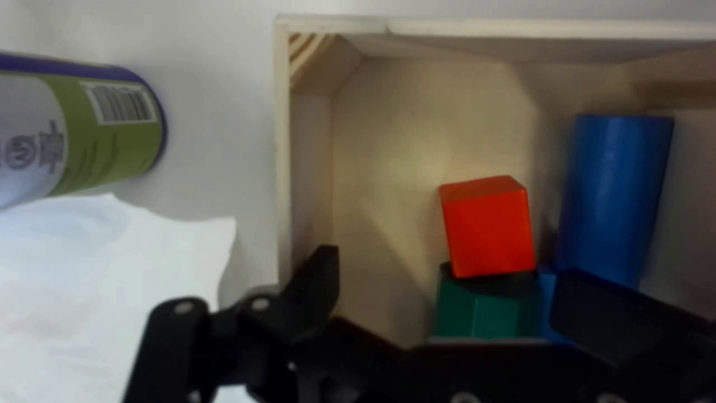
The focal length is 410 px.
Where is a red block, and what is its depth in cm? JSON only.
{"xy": [485, 205], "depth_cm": 15.4}
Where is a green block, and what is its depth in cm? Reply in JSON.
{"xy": [488, 305], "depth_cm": 15.0}
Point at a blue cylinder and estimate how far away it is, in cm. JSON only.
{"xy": [620, 147], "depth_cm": 14.4}
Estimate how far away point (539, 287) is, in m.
0.156
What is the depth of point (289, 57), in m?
0.114
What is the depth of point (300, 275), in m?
0.124
